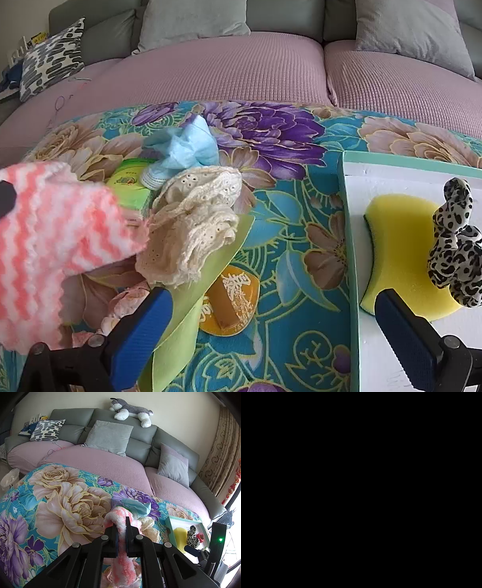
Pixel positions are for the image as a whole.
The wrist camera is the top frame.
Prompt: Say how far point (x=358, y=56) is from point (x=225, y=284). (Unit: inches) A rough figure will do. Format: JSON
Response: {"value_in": 24}

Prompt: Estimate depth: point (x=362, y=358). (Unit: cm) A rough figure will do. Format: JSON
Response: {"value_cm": 12}

